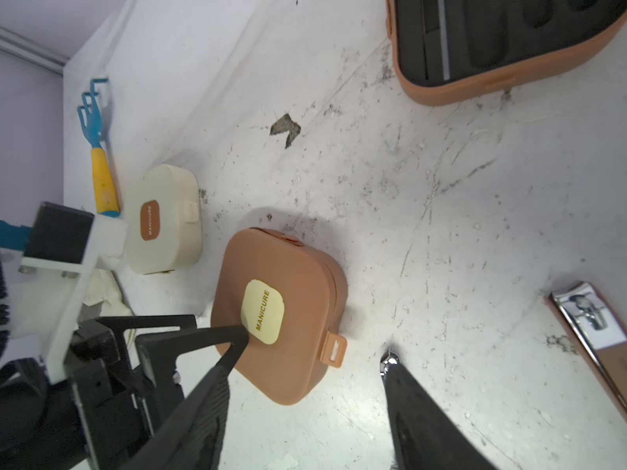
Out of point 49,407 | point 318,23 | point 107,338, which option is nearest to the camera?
point 49,407

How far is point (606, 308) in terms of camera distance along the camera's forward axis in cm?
12.4

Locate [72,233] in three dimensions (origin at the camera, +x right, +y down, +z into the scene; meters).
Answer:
(-0.140, -0.001, 0.148)

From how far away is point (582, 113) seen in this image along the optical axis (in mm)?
139

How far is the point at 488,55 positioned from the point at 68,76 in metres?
0.693

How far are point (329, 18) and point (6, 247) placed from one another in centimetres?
25.6

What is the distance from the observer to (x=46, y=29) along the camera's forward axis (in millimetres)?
438

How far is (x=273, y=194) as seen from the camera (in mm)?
234

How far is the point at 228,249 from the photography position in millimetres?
223

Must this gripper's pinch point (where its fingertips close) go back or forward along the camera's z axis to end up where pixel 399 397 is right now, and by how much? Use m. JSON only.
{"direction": "back", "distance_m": 0.017}

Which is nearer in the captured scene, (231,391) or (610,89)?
(610,89)

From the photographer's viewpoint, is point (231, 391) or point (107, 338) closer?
point (107, 338)

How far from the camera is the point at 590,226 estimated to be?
13.7cm

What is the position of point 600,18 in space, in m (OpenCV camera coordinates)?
(0.135, -0.095, 0.127)

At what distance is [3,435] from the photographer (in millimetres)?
119

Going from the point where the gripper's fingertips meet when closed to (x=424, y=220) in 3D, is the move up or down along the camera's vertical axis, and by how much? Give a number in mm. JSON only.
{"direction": "up", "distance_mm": 58}

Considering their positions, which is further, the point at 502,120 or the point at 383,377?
the point at 383,377

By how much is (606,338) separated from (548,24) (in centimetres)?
14.4

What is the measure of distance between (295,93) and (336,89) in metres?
0.039

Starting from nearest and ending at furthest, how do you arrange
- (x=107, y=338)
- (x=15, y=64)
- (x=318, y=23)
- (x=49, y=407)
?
(x=49, y=407), (x=107, y=338), (x=318, y=23), (x=15, y=64)

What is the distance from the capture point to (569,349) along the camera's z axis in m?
0.140

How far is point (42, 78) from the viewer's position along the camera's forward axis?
49.5 centimetres

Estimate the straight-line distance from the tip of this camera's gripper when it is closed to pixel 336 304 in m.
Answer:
0.089

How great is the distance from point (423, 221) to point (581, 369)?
0.101 metres

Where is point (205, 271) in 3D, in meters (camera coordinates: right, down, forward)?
(-0.115, 0.036, 0.277)

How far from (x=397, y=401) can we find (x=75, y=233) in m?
0.184

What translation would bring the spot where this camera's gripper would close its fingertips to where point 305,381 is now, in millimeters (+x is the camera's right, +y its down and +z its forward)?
(-2, 44, 85)
